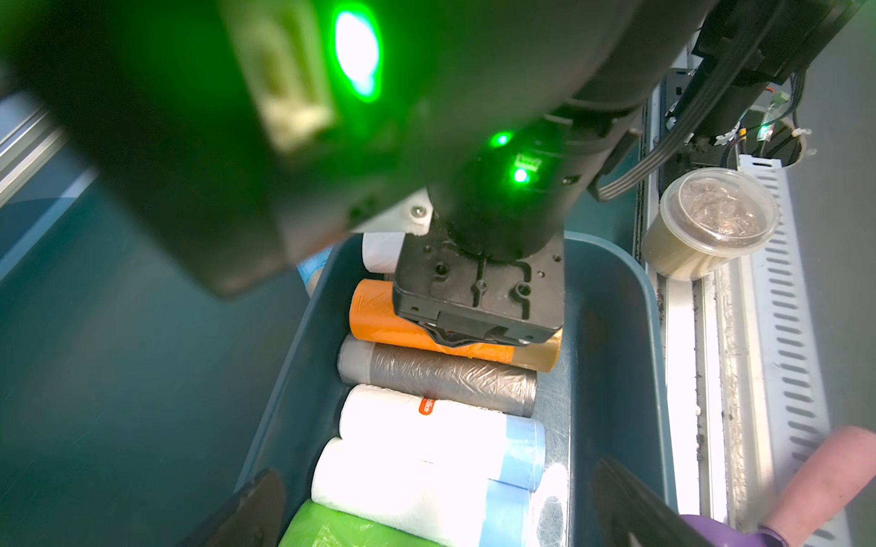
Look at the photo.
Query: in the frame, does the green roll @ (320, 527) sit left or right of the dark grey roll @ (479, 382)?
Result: Left
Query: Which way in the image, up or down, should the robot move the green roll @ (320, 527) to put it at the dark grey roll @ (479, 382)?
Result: Up
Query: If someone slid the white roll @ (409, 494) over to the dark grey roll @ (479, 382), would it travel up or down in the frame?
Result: Up
